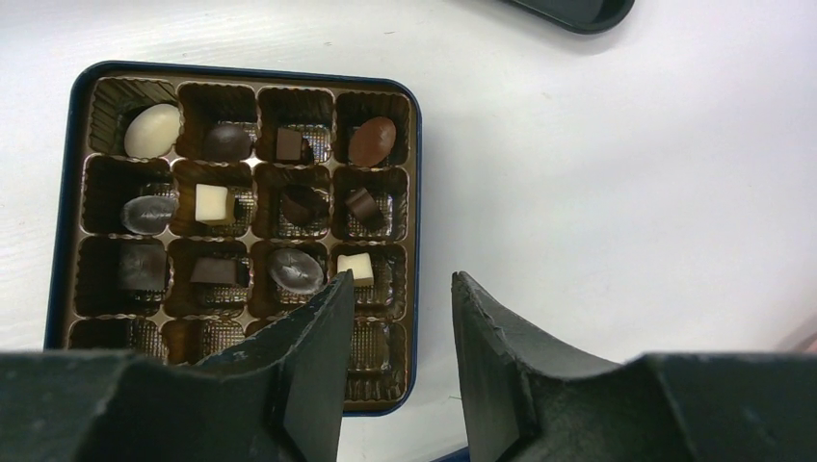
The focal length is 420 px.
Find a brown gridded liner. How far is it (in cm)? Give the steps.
Pixel: (171, 324)
Opposite edges: (76, 230), (414, 248)
Size in pixels = sqrt((414 - 76)^2 + (248 - 230)^2) = 338 px
Real size ≈ 17.5 cm
Distance from the camera = focal length * real size / size in pixels = 420 * 17.5 / 338 = 21.7 cm
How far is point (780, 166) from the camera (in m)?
0.317
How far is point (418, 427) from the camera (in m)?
0.271
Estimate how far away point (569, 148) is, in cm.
30.0
